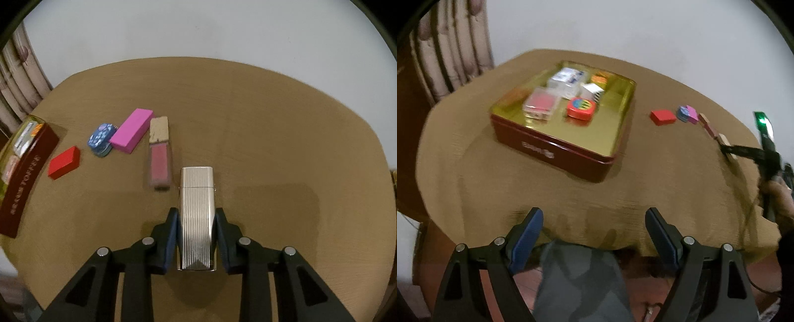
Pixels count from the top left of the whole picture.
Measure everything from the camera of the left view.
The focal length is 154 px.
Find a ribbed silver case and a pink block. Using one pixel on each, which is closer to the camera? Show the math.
Ribbed silver case: at (197, 213), depth: about 10.8 cm
Pink block: at (131, 129), depth: about 16.5 cm
Compare the depths: 10.8 < 16.5
Closer to the camera: ribbed silver case
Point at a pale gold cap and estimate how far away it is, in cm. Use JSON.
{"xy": [159, 129], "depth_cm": 14.8}
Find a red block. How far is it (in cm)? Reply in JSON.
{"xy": [64, 162], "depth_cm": 15.5}
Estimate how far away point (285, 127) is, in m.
0.175
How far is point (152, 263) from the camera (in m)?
0.064
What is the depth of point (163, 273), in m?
0.064
